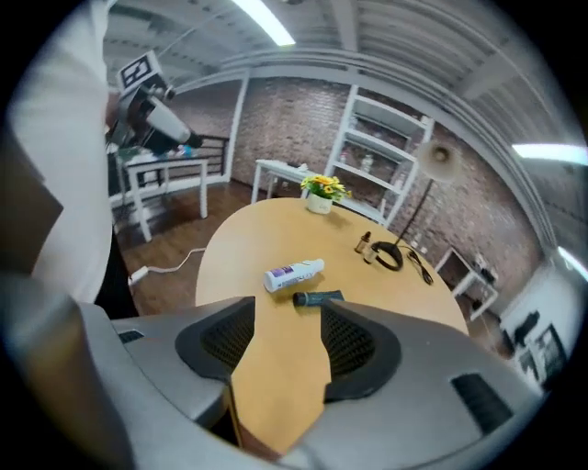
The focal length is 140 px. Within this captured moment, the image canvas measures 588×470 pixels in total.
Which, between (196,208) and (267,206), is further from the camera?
(196,208)

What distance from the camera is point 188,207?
5.667ft

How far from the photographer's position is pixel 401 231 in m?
2.037

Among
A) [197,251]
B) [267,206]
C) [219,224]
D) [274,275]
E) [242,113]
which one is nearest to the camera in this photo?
[274,275]

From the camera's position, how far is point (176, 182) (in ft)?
6.628

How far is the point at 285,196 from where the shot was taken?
8.863ft

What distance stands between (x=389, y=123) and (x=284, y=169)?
5.480 feet

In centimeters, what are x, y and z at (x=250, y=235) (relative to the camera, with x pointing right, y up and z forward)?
(-11.2, -1.6, 37.4)

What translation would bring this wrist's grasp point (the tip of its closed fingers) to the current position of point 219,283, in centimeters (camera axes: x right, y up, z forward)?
(-12.5, -4.5, 12.2)

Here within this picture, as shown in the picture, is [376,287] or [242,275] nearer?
[242,275]

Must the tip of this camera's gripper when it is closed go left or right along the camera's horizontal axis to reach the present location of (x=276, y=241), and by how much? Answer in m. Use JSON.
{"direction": "left", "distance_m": 0.035}

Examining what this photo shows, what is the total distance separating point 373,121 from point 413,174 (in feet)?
3.469

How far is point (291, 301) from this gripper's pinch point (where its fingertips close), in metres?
0.159

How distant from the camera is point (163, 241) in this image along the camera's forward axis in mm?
1100

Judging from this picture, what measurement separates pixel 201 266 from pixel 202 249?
1.189 meters

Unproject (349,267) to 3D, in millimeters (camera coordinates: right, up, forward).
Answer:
(169, -110, 376)

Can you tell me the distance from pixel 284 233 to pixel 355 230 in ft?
1.203

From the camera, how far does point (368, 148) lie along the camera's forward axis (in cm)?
178.2

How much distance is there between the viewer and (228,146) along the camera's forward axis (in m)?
2.629

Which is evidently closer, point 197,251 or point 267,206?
point 267,206

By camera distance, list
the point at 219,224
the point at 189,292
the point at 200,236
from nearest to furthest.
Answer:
the point at 189,292 < the point at 200,236 < the point at 219,224

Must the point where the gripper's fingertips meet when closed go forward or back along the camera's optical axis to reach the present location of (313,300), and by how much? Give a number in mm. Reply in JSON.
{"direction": "forward", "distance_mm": 129}

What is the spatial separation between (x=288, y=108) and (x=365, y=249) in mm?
2749

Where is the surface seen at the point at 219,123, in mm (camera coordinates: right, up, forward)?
(-1630, 2413, 2475)

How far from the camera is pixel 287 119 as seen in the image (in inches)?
83.37

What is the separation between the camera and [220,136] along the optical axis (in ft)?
8.593

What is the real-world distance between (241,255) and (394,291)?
1.443 ft
